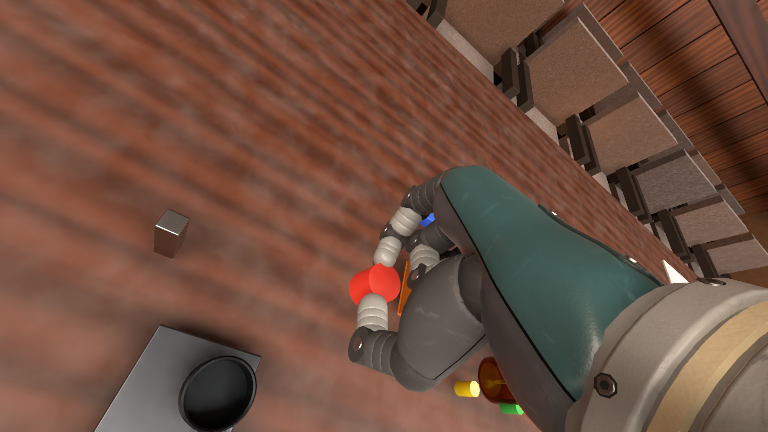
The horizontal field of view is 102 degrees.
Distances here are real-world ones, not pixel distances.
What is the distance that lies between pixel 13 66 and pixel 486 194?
0.473 metres

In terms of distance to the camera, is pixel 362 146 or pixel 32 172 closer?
pixel 32 172

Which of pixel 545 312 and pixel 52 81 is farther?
pixel 52 81

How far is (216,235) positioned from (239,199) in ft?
0.179

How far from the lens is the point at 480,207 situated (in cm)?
10.6

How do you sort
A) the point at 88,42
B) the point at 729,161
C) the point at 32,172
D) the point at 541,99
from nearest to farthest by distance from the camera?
the point at 32,172 → the point at 88,42 → the point at 541,99 → the point at 729,161

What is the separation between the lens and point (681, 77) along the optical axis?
235.3 cm

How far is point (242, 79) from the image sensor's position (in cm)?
46.1

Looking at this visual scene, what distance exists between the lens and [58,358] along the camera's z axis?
0.823 ft

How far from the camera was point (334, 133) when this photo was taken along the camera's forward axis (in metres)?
0.526

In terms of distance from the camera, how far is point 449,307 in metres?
0.096

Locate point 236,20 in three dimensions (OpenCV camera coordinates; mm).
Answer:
(-237, -314, 499)

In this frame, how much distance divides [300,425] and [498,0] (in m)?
1.855

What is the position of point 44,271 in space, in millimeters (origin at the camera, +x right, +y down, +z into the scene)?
(-290, 47, 266)

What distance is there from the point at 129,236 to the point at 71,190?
6.5cm

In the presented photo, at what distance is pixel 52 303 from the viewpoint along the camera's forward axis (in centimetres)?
26.1

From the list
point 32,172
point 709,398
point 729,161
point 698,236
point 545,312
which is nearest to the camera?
point 709,398

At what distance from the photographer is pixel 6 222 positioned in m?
0.264

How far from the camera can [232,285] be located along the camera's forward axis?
345 mm

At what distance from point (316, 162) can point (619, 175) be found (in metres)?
2.361

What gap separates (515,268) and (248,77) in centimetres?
50.7

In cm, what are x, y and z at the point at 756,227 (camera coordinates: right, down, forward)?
(397.1, 12.3, 331.0)
